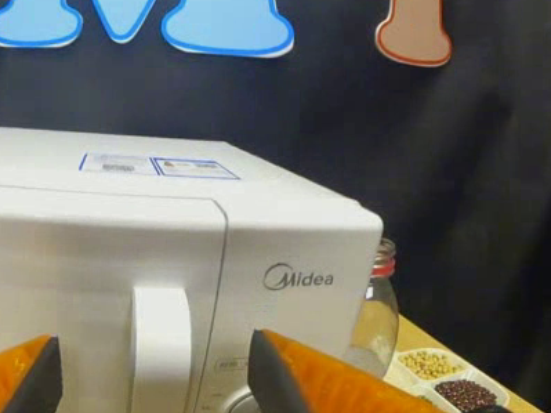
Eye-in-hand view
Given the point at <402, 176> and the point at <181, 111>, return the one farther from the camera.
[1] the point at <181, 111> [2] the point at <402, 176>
[2]
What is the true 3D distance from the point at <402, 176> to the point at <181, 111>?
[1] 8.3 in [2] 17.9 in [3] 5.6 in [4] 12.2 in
[4]
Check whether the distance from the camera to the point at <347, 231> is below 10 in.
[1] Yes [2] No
[1]
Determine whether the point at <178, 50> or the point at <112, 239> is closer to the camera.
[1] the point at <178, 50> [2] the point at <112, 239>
[2]
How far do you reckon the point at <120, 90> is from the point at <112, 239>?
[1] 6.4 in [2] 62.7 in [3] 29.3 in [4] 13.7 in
[4]
